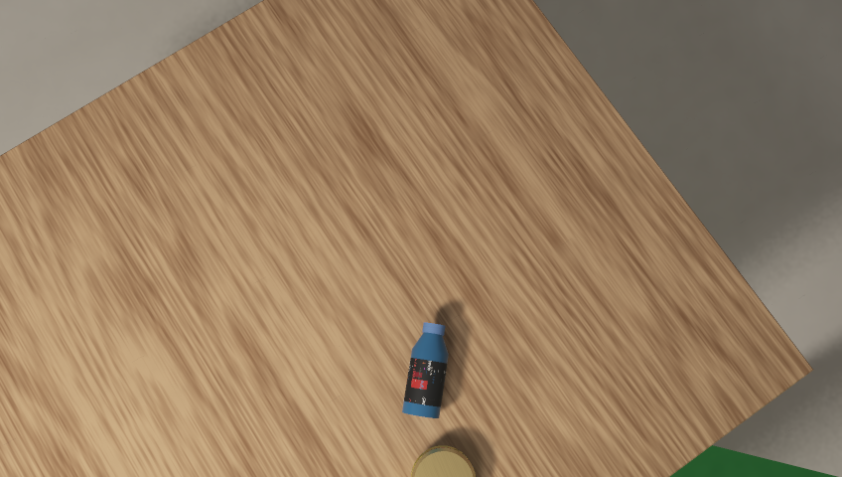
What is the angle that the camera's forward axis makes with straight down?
About 11 degrees.
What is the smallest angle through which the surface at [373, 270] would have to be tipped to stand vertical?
About 90 degrees.
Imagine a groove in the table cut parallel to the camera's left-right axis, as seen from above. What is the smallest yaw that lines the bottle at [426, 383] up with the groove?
About 81 degrees.
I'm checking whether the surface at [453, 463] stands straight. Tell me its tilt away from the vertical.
About 90 degrees.
